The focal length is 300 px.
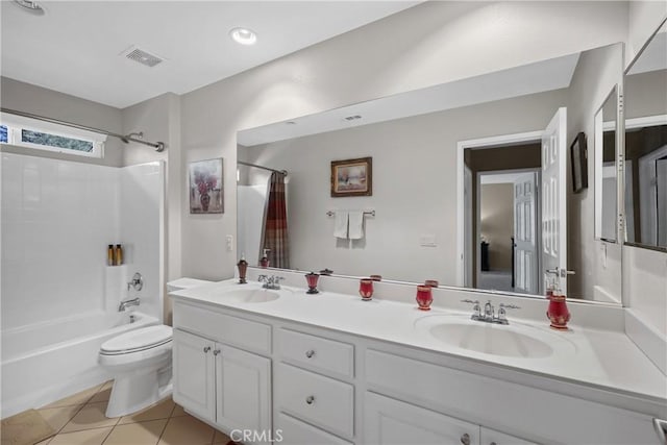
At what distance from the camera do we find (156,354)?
83.8 inches

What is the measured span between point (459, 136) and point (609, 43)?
0.64 meters

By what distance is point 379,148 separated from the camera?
1786 millimetres

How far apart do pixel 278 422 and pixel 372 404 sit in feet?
1.79

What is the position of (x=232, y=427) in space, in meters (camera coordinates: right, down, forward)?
(-0.54, 1.09, 1.62)

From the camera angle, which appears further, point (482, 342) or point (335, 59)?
point (335, 59)

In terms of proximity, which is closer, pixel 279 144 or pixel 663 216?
pixel 663 216

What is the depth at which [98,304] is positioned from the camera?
2.91m

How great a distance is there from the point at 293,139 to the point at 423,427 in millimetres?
1768

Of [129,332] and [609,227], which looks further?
[129,332]

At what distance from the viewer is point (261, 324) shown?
59.8 inches

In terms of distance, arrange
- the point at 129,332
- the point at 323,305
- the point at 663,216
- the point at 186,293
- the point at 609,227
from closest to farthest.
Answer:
the point at 663,216, the point at 609,227, the point at 323,305, the point at 186,293, the point at 129,332

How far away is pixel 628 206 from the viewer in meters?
1.03

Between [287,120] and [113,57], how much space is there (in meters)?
1.31

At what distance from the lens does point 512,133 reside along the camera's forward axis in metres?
1.45

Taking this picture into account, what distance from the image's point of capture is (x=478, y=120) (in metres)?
1.53

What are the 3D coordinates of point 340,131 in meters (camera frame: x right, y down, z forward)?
(0.04, -0.57, 1.92)

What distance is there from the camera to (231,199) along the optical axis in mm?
2432

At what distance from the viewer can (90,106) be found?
288cm

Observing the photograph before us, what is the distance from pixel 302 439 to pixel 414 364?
68 cm

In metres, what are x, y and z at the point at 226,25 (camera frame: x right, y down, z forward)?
(-0.63, -1.16, 1.80)

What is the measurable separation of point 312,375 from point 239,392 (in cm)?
52

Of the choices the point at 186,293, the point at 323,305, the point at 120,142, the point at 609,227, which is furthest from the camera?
the point at 120,142
